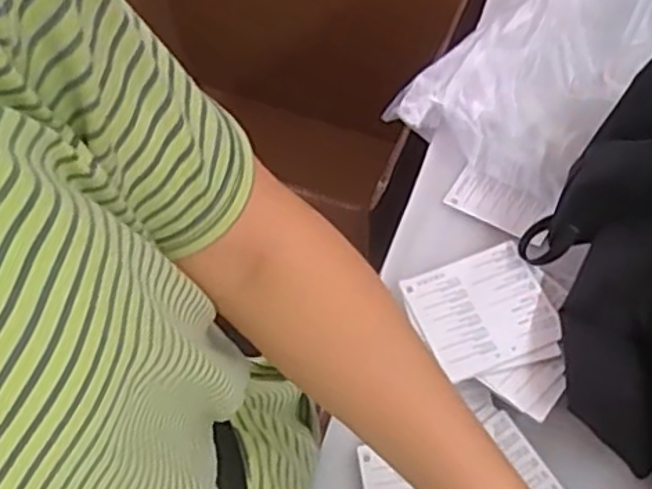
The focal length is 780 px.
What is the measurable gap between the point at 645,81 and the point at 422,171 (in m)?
0.201

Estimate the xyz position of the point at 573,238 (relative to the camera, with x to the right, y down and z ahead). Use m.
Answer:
(0.190, -0.004, 0.589)

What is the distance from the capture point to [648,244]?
1.867 feet

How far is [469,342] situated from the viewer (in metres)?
0.583

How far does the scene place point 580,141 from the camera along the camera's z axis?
24.61 inches

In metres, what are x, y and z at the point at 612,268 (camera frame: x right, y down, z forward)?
(0.213, 0.018, 0.572)

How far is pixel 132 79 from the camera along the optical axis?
0.275 m

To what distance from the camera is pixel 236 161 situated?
320 millimetres

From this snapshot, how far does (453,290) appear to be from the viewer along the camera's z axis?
603 millimetres

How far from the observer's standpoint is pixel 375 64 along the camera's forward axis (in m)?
1.331

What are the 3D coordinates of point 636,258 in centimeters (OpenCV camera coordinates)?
(23.1, 1.0, 57.1)

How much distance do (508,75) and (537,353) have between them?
0.234 m

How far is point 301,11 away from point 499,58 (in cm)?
73.7

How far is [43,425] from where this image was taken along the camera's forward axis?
0.733 feet

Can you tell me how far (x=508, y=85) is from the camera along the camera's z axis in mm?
644

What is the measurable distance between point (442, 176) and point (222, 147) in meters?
0.402
